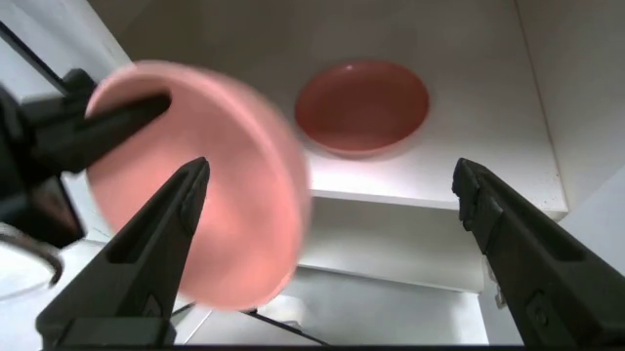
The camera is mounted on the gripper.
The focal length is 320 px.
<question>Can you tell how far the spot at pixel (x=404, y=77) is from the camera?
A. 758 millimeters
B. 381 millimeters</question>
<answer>B</answer>
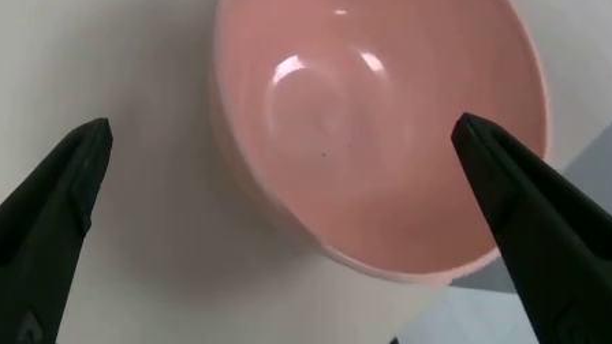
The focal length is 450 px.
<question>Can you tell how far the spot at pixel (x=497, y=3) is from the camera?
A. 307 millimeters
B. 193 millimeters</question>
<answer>B</answer>
